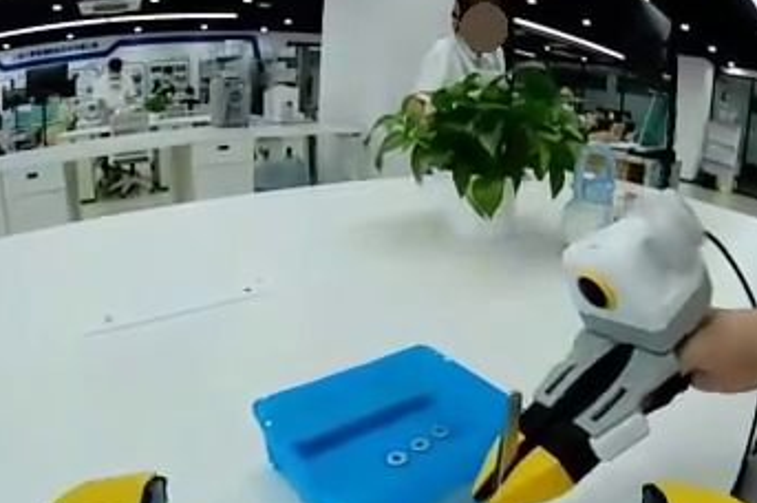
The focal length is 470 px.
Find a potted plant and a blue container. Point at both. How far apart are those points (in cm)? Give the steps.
Potted plant: pixel (495, 133), depth ≈ 71.5 cm
Blue container: pixel (380, 437), depth ≈ 35.8 cm
Difference in the image plane ≈ 37.9 cm
Depth difference = 71.5 − 35.8 = 35.7 cm
Total distance = √(difference in the image plane² + depth difference²) = √(37.9² + 35.7²) = 52.1 cm
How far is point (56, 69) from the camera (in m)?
3.766
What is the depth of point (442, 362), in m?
0.390
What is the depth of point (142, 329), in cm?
48.6
